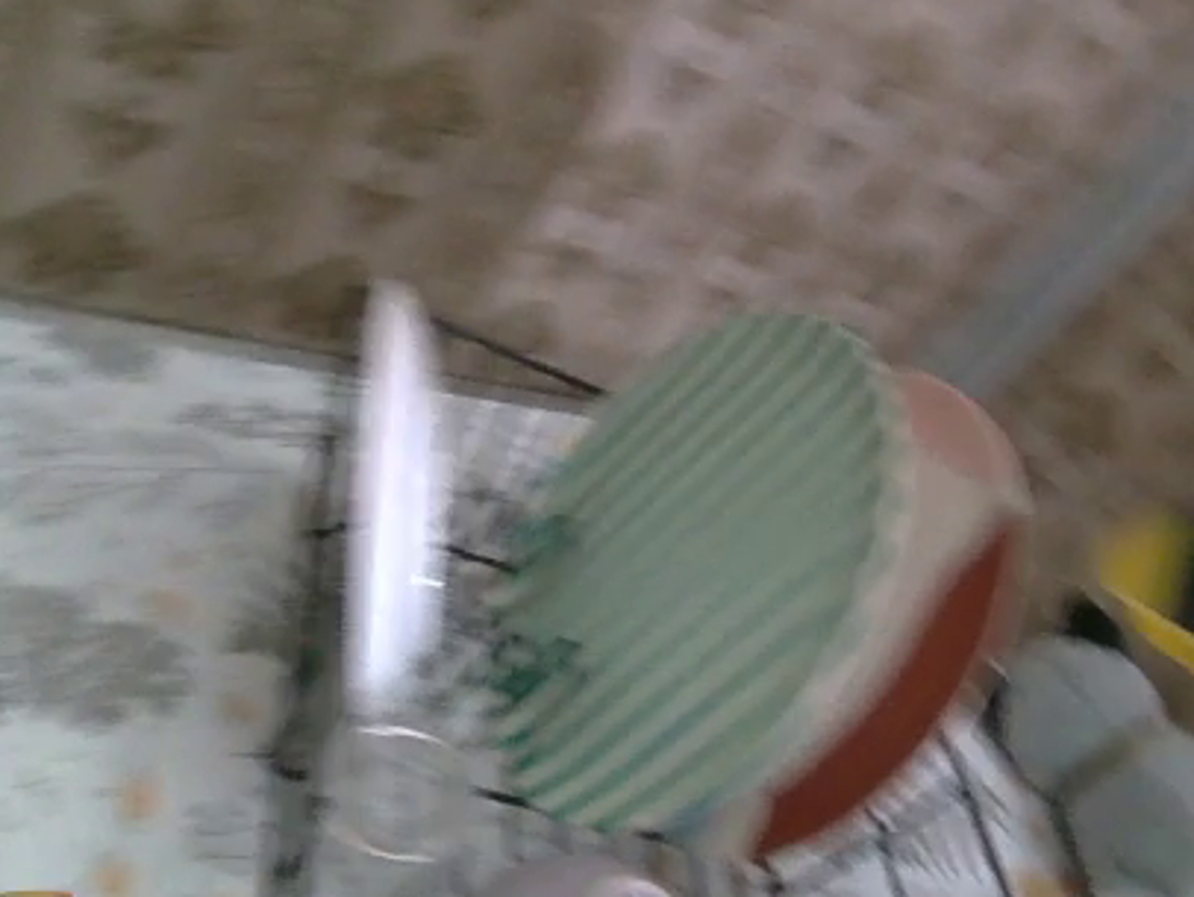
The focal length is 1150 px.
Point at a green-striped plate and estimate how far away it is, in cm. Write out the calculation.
Pixel: (692, 595)
Edge pixels: (591, 826), (809, 318)
Span in pixels = √((809 - 591)² + (826 - 318)²) = 553 px
Actual span ≈ 24.0 cm
Depth = focal length · actual span / span in pixels = 1150 · 24.0 / 553 = 49.9 cm
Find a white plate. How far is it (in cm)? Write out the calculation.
Pixel: (398, 536)
Edge pixels: (390, 711), (404, 288)
Span in pixels = √((404 - 390)² + (711 - 288)²) = 423 px
Actual span ≈ 16.1 cm
Depth = focal length · actual span / span in pixels = 1150 · 16.1 / 423 = 43.8 cm
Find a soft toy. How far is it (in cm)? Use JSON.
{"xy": [1174, 836], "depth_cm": 70.4}
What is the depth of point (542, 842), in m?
0.536
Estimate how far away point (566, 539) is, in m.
0.577
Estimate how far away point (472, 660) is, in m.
0.592
